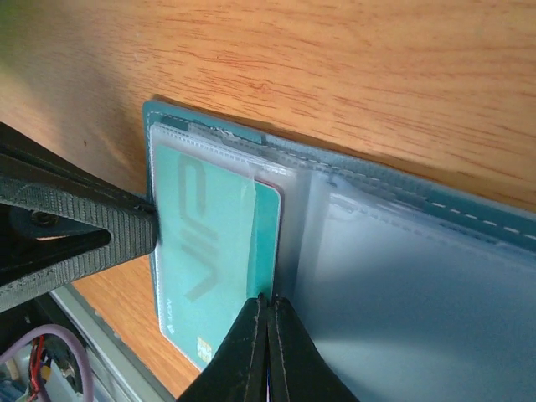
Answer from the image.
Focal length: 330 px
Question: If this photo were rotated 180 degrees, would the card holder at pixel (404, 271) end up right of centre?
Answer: no

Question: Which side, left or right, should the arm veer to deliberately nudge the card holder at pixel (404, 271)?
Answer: right

